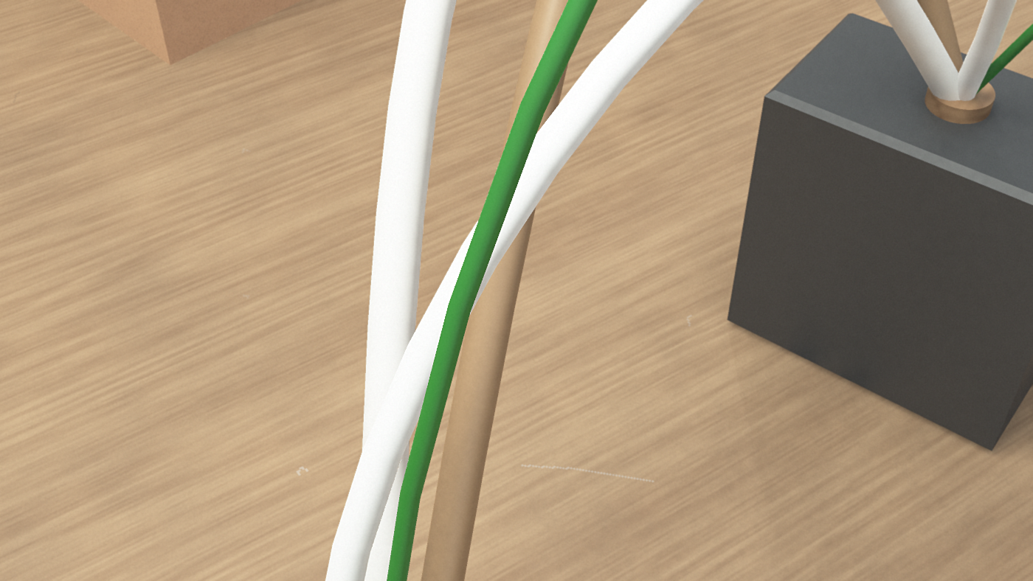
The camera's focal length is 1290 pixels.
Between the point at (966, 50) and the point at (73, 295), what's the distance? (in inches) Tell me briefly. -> approx 15.1 inches
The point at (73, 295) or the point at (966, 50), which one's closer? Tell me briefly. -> The nearer one is the point at (73, 295).
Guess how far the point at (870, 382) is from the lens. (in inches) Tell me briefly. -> Maybe 16.5 inches.
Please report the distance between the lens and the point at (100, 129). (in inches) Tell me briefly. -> Close to 20.6 inches.
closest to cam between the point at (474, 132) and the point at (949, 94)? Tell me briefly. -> It's the point at (949, 94).
